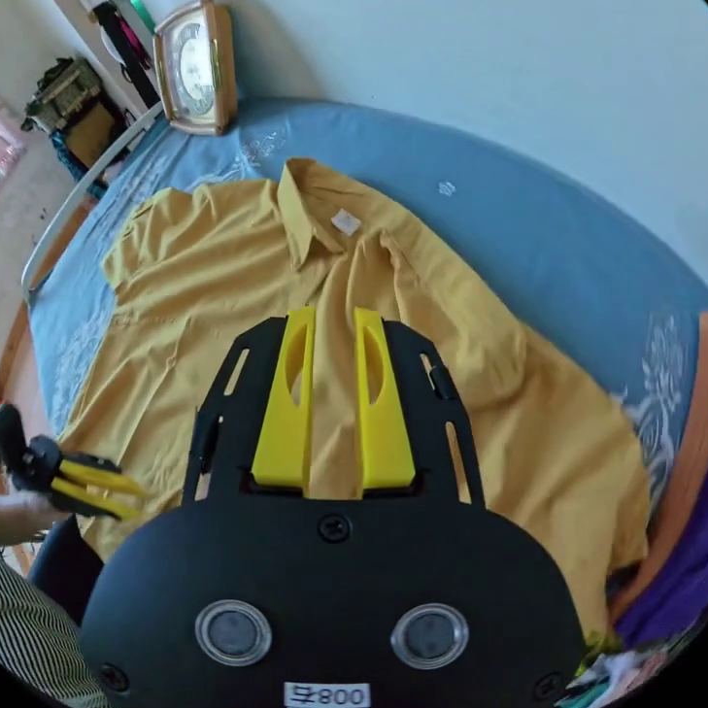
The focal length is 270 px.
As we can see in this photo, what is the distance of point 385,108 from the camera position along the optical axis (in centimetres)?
41.6

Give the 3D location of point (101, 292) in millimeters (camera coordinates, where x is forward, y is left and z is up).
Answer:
(459, 593, 125)

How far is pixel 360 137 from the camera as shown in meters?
0.399

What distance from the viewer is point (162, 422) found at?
342mm

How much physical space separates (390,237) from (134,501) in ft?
1.824

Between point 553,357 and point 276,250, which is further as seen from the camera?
point 276,250

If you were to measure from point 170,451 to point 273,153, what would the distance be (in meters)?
0.565

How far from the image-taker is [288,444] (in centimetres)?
6.8

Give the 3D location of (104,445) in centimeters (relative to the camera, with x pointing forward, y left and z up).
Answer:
(35.2, 44.2, -18.3)

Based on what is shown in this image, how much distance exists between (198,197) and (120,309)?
0.874 feet

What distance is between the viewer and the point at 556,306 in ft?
0.936

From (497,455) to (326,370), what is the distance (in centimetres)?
20.5

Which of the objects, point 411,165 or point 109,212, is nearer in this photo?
point 411,165

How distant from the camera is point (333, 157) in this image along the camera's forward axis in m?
0.398

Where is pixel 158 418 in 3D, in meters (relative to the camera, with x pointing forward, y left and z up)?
(0.345, 0.291, -0.106)

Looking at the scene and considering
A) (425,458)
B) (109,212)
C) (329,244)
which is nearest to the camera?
(425,458)

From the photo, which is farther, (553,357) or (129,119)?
(129,119)

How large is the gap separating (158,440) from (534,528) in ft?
1.637

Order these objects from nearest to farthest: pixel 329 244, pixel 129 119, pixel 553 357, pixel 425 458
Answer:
1. pixel 425 458
2. pixel 553 357
3. pixel 329 244
4. pixel 129 119

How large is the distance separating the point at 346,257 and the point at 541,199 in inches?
12.41

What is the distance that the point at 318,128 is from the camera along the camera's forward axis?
1.408 feet

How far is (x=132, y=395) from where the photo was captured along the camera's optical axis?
362mm

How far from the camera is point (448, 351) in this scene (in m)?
0.283
